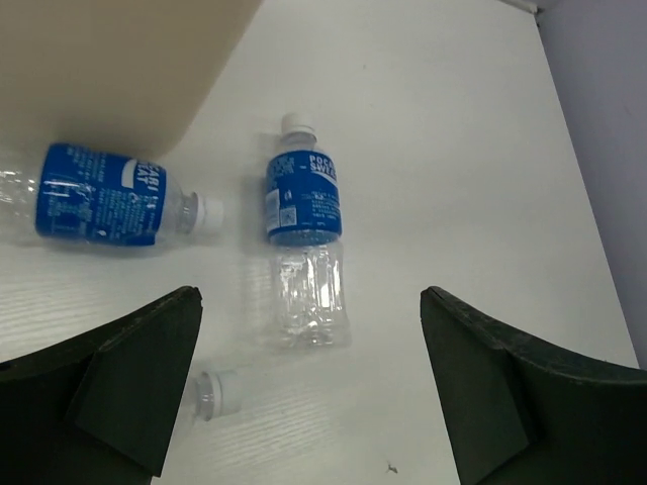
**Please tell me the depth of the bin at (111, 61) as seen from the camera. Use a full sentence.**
Seen from the camera, the bin at (111, 61) lies at a depth of 0.189 metres.

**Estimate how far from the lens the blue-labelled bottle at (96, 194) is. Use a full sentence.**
The blue-labelled bottle at (96, 194) lies at roughly 0.233 metres from the camera.

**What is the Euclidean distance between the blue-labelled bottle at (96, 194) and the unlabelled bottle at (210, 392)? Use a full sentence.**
Measured in 3D, the distance from the blue-labelled bottle at (96, 194) to the unlabelled bottle at (210, 392) is 0.144 metres.

